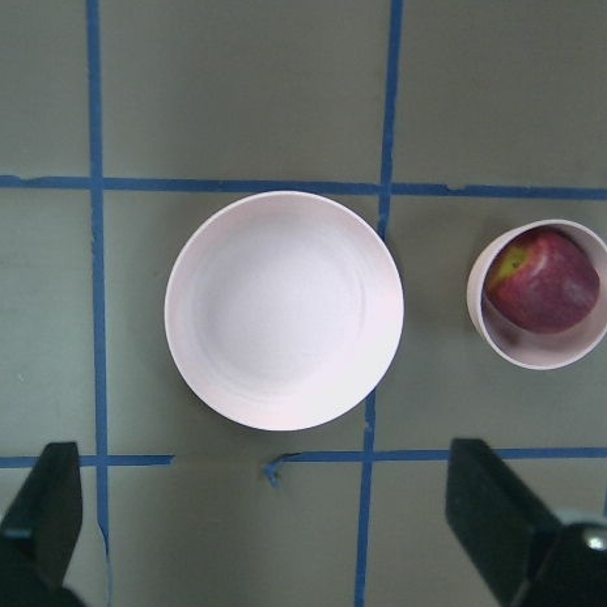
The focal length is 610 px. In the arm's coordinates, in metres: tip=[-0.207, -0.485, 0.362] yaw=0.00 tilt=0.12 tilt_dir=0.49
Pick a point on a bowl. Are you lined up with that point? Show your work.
Bowl: at (284, 293)
Spot straight below the gripper: (198, 291)
Gap right in the image ≈ 0.073 m
Gap up in the image ≈ -0.005 m
Image right, in the arm's axes = (cos(yaw), sin(yaw)) = (cos(0.00), sin(0.00)) = (1.000, 0.000)
Image up, in the arm's axes = (-sin(yaw), cos(yaw)) = (0.000, 1.000)
Move = gap right × image right + gap up × image up = 0.073 × (1.000, 0.000) + (-0.005) × (0.000, 1.000) = (0.073, -0.005) m
New position = tip + move = (-0.207, -0.485) + (0.073, -0.005) = (-0.134, -0.490) m
Length of the move = √(0.073² + (-0.005)²) = 0.073 m
Lined up (within 0.02 m)? 0.073 ≥ 0.02, so no
